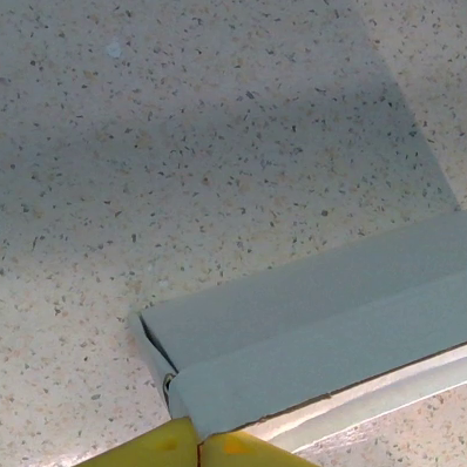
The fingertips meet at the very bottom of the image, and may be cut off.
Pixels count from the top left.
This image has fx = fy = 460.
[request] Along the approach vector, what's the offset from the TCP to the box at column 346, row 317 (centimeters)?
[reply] About 3.6 cm.
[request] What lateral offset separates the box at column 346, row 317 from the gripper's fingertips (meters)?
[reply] Right 0.038 m.
